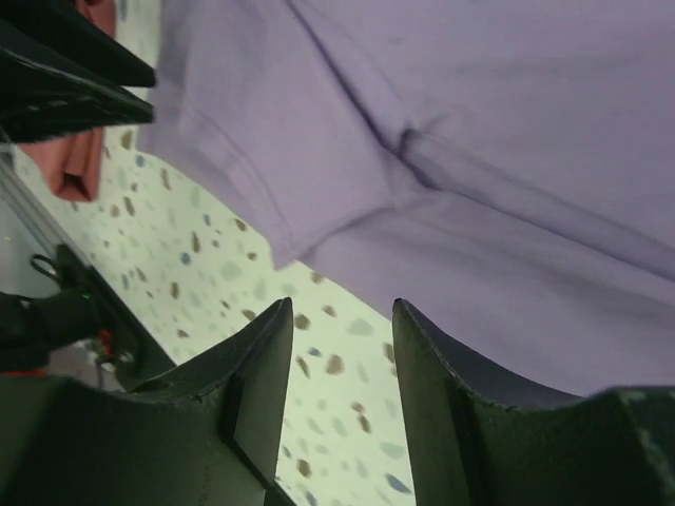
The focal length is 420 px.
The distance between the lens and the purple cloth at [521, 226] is 193 mm.
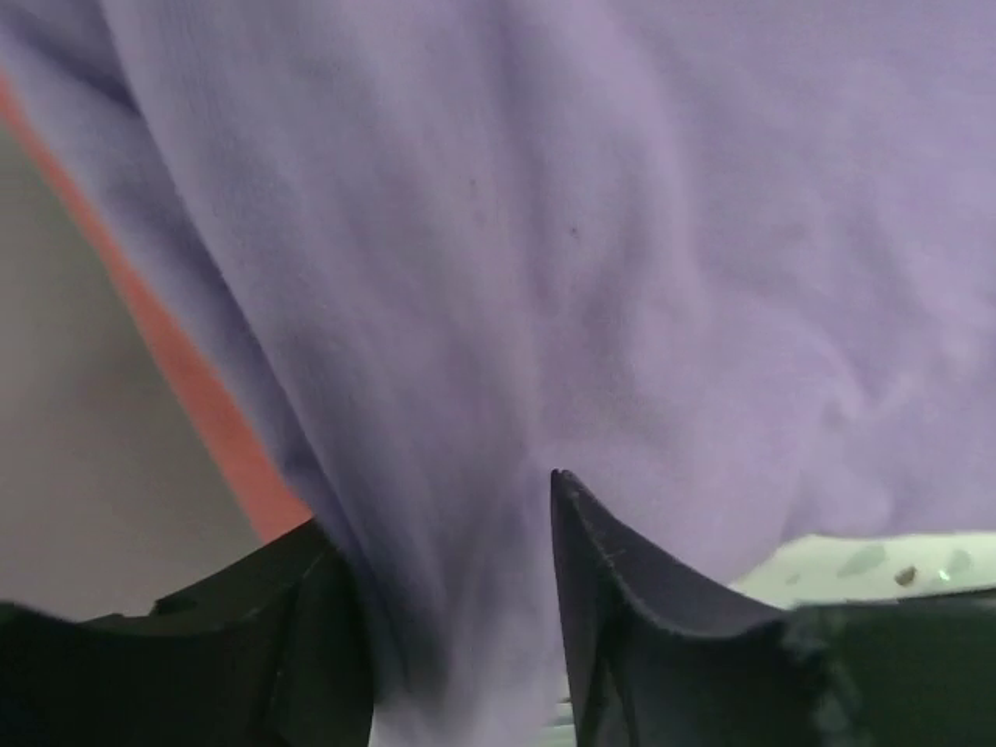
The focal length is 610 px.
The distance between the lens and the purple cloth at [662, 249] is 159 mm.
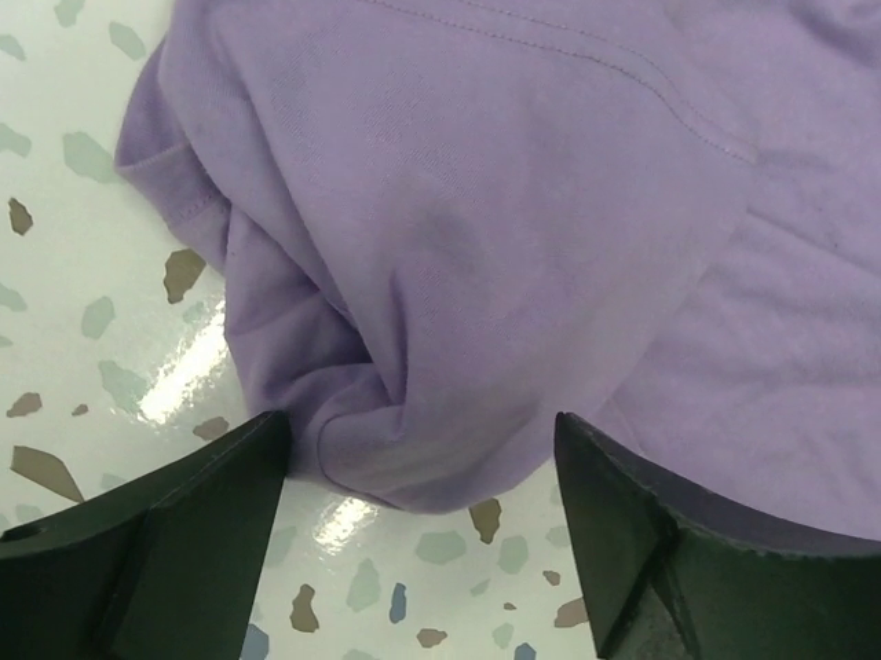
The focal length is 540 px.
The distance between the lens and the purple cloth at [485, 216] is 138 mm.
